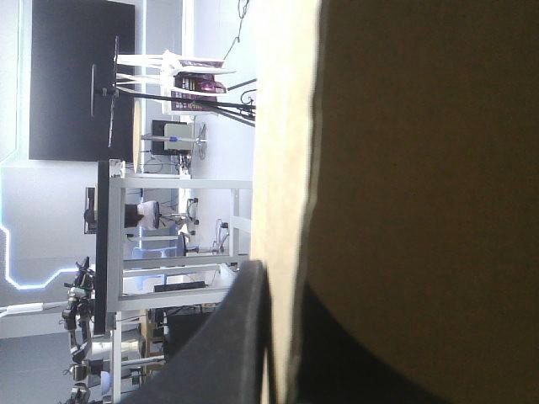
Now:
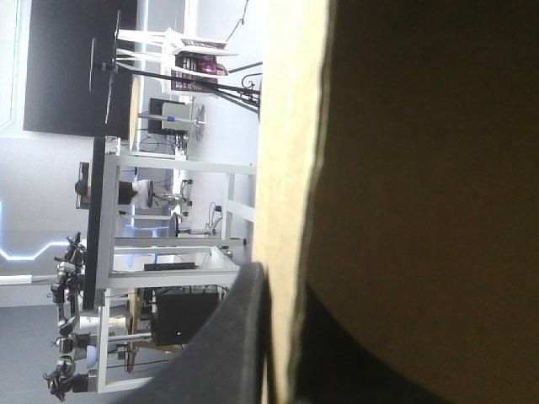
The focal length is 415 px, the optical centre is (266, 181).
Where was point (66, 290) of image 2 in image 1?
[78, 316]
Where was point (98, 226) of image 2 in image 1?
[105, 250]
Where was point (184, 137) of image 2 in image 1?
[188, 156]
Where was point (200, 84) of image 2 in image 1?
[200, 103]
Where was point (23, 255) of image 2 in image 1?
[33, 283]
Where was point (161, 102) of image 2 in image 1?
[163, 123]
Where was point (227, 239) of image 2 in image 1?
[236, 255]
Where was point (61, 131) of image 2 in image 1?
[66, 158]
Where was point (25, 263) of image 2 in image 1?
[36, 291]
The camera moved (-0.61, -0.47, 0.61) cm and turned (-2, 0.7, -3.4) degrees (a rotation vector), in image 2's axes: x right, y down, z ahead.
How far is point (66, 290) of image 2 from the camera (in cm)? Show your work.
Match in image 1: (78, 316)
Lens distortion: small
With the camera's turn undone = (78, 316) rotated by (2, -0.7, 3.4) degrees = (67, 289)
Shift in x = 67 - 66 = 1 px, too small to triangulate
Estimated depth ≈ 245.1 cm
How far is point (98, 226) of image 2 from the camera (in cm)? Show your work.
Match in image 1: (105, 250)
Lens distortion: small
With the camera's turn undone = (105, 250) rotated by (2, -0.7, 3.4) degrees = (97, 226)
Shift in x = 97 - 98 = -1 px, too small to triangulate
Estimated depth ≈ 180.2 cm
